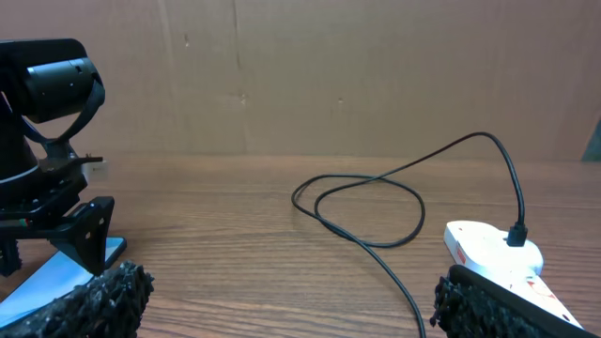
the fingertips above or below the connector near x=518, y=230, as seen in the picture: below
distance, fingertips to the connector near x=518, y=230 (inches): 11.0
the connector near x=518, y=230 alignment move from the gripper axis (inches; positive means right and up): [8.1, -3.9]
